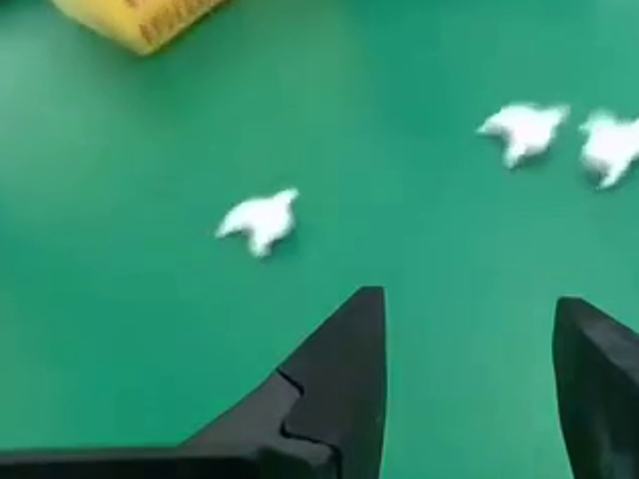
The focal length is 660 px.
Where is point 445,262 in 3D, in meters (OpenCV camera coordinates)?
(0.047, 0.008, 0.239)

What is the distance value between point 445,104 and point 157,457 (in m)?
0.270

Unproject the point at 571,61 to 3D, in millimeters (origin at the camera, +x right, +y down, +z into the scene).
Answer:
(114, -80, 282)

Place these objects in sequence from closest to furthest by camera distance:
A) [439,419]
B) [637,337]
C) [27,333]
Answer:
[637,337] < [439,419] < [27,333]

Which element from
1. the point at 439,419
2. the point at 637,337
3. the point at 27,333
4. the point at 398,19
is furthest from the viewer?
the point at 398,19

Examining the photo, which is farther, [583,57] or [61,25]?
[61,25]

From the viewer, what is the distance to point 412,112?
292 millimetres

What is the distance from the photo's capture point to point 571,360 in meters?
0.092

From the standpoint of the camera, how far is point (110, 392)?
25.0cm

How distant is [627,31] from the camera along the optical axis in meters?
0.283

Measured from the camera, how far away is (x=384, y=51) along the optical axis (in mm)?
324

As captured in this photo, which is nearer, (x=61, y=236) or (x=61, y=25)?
(x=61, y=236)

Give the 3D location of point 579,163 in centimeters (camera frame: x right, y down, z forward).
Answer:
(10.3, -3.0, 24.8)

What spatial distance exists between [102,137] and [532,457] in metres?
0.260

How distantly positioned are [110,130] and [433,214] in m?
0.183

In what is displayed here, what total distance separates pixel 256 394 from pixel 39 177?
30.3 centimetres

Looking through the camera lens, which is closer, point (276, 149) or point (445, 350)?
point (445, 350)

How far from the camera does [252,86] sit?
0.338 m

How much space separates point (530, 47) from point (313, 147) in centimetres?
11.2

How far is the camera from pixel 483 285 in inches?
9.01

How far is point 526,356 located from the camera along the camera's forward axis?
0.208 m

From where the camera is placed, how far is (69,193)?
0.327 meters

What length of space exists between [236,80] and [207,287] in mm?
127
